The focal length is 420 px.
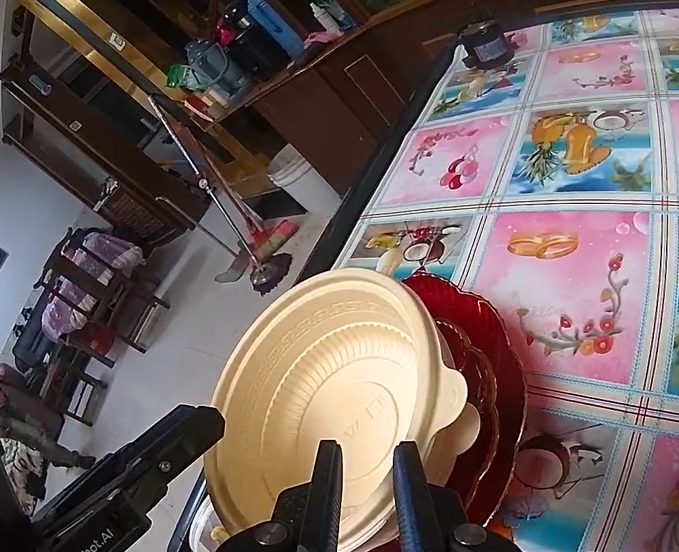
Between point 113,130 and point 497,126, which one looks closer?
point 497,126

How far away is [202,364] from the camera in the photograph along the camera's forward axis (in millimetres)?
2094

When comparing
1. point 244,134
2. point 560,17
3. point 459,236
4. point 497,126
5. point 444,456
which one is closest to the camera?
point 444,456

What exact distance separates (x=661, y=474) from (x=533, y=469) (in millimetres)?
71

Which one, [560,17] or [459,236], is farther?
[560,17]

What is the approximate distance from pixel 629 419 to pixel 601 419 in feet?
0.051

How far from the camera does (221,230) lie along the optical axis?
3.015m

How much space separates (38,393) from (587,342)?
4.174m

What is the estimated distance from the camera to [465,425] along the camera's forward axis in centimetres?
14.4

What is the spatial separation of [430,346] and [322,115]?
1.555 m

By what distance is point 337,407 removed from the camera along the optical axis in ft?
0.655

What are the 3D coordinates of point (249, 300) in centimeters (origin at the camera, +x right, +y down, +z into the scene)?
(-47.2, 11.9, 215.1)

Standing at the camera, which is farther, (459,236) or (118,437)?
(118,437)

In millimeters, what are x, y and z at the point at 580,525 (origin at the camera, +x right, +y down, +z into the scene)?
(117, 116, 150)

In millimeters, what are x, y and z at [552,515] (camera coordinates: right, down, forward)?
(106, 116, 162)

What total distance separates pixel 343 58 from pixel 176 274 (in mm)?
2446

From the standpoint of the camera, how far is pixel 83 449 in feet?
8.782

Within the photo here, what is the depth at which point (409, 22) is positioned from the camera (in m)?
1.193

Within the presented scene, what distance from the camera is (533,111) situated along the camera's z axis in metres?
0.370

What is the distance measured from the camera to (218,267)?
2680 mm

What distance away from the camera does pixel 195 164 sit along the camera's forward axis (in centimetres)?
205.3

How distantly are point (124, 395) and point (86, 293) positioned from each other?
30.43 inches

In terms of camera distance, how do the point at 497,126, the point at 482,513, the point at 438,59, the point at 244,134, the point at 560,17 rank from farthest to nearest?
the point at 244,134 > the point at 438,59 > the point at 560,17 > the point at 497,126 > the point at 482,513
